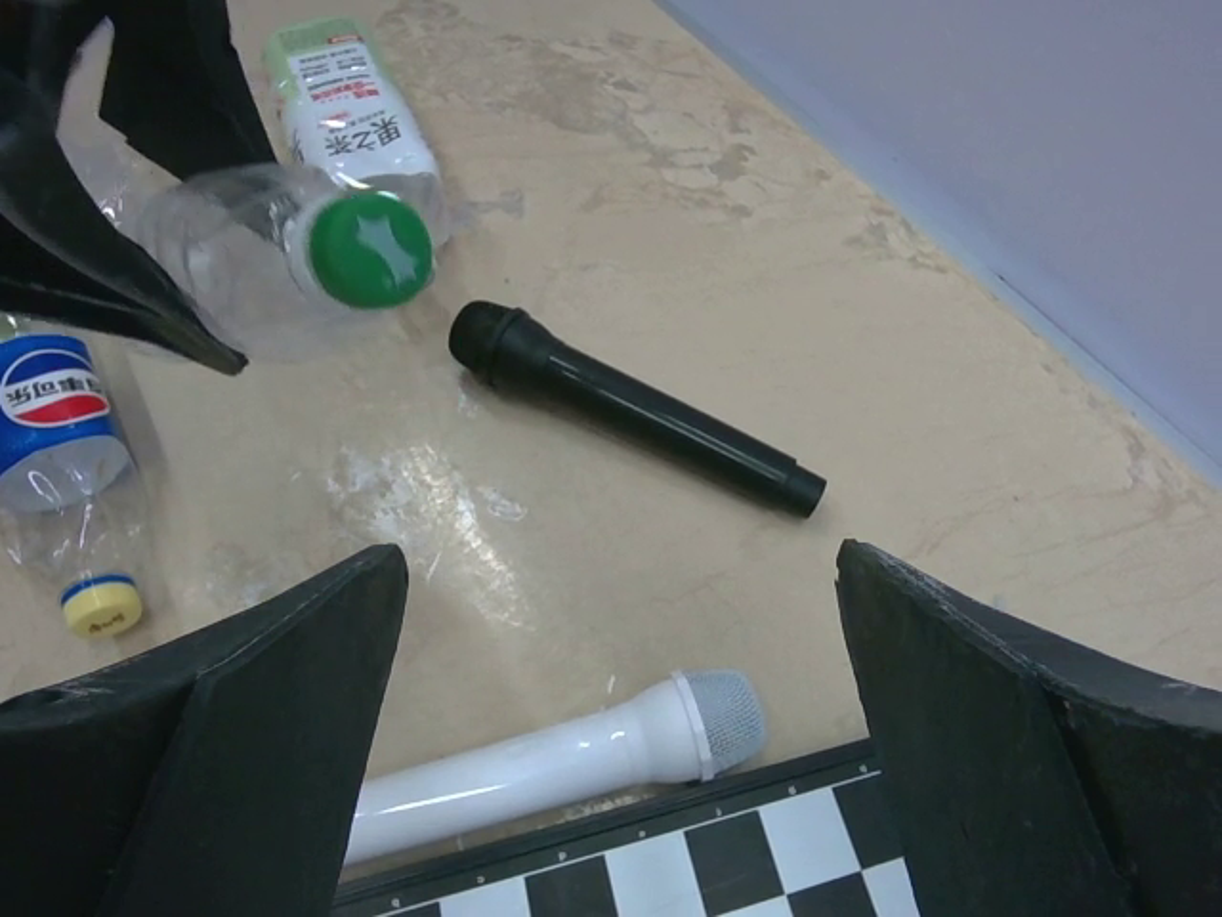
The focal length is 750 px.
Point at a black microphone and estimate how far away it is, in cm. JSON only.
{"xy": [631, 405], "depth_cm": 42.7}
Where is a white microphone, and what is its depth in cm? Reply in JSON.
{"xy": [556, 755], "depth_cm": 33.0}
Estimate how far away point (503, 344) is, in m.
0.43
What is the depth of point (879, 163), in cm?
58.8
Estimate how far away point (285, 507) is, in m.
0.42
